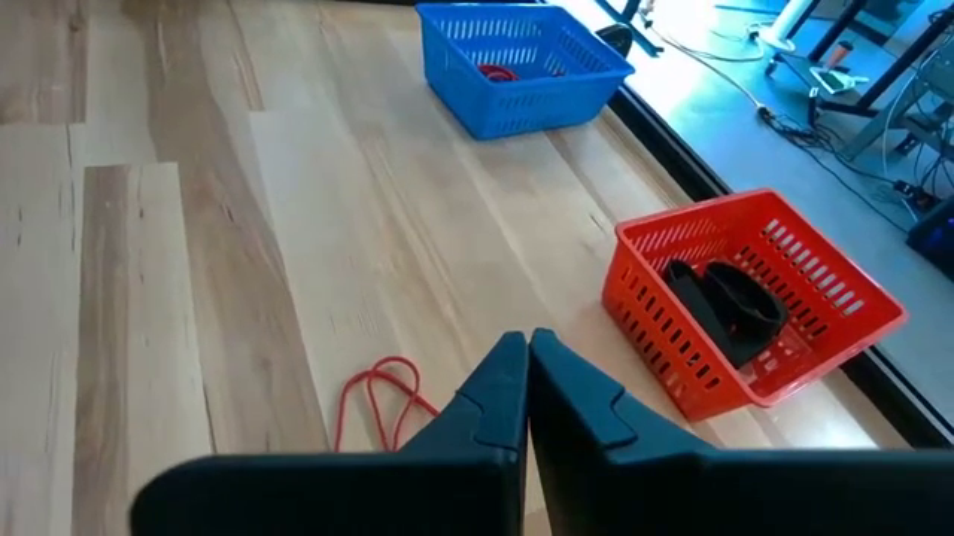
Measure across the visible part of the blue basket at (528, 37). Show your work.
Physical span ≈ 16.7 cm
Edge pixels: (425, 72), (632, 72)
Span in pixels = 632 - 425 = 207 px
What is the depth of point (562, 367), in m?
0.08
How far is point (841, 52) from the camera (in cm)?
303.0
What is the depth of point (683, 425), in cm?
25.9
